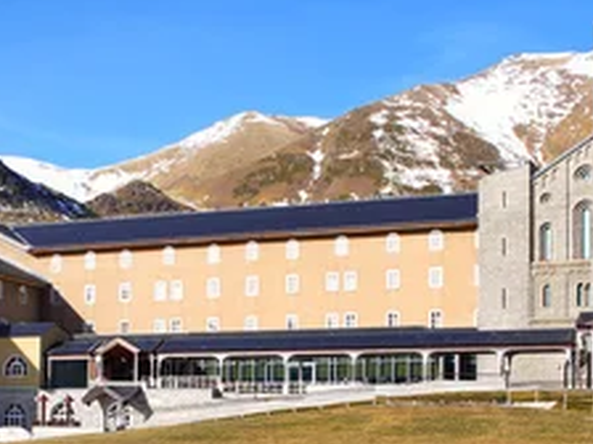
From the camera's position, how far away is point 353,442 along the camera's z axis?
211 feet

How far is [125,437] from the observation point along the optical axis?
71881 mm

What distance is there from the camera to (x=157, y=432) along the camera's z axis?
7399 cm

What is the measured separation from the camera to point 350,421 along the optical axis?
7188cm

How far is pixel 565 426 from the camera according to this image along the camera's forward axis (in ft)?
217

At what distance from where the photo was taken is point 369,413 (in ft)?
246

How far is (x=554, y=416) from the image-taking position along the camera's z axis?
69.8 meters
